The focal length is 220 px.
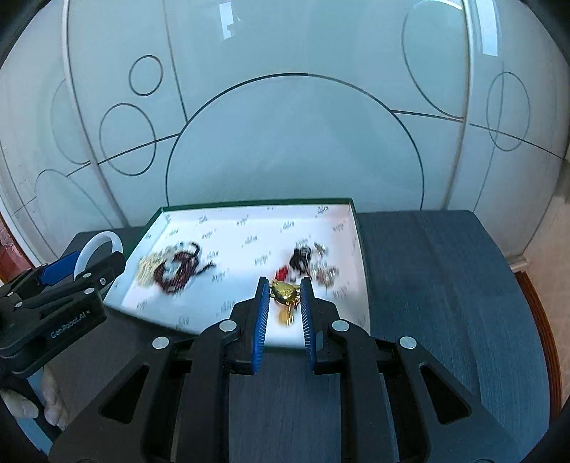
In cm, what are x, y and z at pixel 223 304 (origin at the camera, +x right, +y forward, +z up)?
(-7.2, 23.6, -8.5)

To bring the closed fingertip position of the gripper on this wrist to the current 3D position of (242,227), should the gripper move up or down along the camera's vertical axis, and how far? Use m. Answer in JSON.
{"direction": "up", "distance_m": 0.041}

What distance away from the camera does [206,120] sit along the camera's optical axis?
0.288 metres

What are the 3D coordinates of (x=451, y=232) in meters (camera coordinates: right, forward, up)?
(0.266, 0.278, -0.004)

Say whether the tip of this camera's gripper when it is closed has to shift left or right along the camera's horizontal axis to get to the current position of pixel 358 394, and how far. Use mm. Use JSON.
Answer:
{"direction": "right", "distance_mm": 19}

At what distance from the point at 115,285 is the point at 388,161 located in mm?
462

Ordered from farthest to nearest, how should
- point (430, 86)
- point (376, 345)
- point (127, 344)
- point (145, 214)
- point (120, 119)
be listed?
point (145, 214)
point (120, 119)
point (430, 86)
point (127, 344)
point (376, 345)

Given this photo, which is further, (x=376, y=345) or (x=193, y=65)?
(x=193, y=65)

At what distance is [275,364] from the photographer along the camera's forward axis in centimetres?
18.0

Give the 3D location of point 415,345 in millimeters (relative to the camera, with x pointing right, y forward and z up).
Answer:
(47, 61, -41)

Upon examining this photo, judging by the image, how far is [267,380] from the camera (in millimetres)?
168

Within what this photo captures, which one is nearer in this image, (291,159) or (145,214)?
(291,159)

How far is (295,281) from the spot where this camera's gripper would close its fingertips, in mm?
122

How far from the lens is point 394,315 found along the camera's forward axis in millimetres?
201

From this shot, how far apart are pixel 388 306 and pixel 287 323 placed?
111 mm

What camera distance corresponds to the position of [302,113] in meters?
0.281

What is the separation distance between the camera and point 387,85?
23.8 cm

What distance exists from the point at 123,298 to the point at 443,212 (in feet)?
1.771

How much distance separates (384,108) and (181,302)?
384mm

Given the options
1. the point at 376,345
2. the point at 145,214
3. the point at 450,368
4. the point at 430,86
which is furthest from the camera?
the point at 145,214

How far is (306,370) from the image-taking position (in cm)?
17.2

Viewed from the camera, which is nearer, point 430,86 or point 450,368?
point 450,368

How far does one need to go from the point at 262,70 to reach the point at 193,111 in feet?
0.396

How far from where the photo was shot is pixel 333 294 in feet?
0.762

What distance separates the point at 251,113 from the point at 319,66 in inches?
4.71

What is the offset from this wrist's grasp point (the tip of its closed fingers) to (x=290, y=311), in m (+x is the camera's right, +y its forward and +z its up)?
(0.004, 0.086, -0.047)

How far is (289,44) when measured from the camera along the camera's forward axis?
21.2cm
